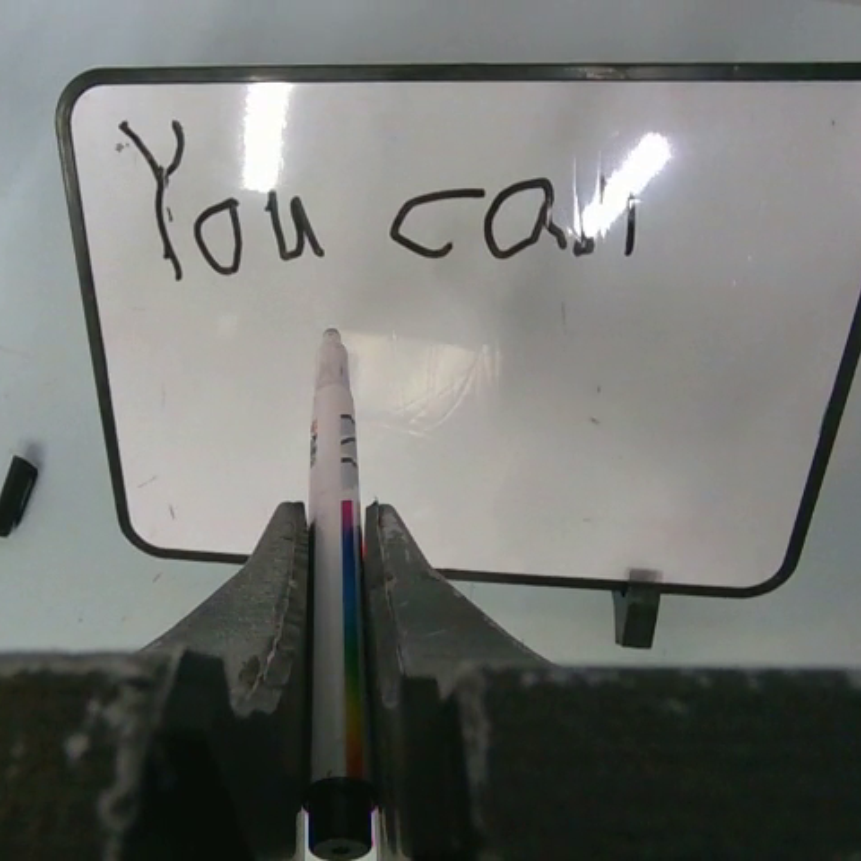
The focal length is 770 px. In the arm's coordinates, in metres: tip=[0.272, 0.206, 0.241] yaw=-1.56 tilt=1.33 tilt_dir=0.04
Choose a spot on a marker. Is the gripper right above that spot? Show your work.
Marker: at (341, 797)
Where the gripper would land: (342, 521)
Gap right in the image ≈ 0.006 m
Gap up in the image ≈ -0.049 m
Image right, in the arm's axes = (cos(yaw), sin(yaw)) = (cos(-1.56), sin(-1.56)) = (0.011, -1.000)
Image up, in the arm's axes = (-sin(yaw), cos(yaw)) = (1.000, 0.011)
Move = gap right · image right + gap up · image up = 0.006 · (0.011, -1.000) + (-0.049) · (1.000, 0.011) = (-0.049, -0.007) m
New position = tip + move = (0.272, 0.206) + (-0.049, -0.007) = (0.223, 0.199) m
Distance to move = √((-0.049)² + (-0.007)²) = 0.049 m
Lined up (within 0.02 m)? 0.049 ≥ 0.02, so no
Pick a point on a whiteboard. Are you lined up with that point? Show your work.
Whiteboard: at (578, 241)
Where the gripper would land: (342, 521)
Gap right in the image ≈ 0.074 m
Gap up in the image ≈ 0.132 m
Image right, in the arm's axes = (cos(yaw), sin(yaw)) = (cos(-1.56), sin(-1.56)) = (0.011, -1.000)
Image up, in the arm's axes = (-sin(yaw), cos(yaw)) = (1.000, 0.011)
Move = gap right · image right + gap up · image up = 0.074 · (0.011, -1.000) + 0.132 · (1.000, 0.011) = (0.133, -0.073) m
New position = tip + move = (0.272, 0.206) + (0.133, -0.073) = (0.405, 0.133) m
Distance to move = √(0.133² + (-0.073)²) = 0.152 m
Lined up (within 0.02 m)? 0.152 ≥ 0.02, so no
